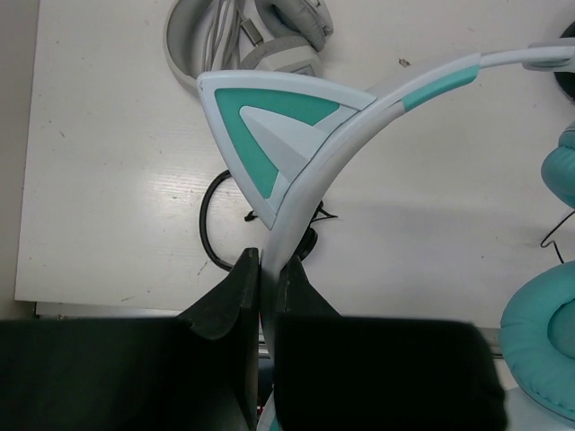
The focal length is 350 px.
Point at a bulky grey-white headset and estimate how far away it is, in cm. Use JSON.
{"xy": [300, 24], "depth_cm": 43.1}
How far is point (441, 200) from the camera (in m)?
0.523
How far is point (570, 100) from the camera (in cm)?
53.4
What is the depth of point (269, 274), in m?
0.129
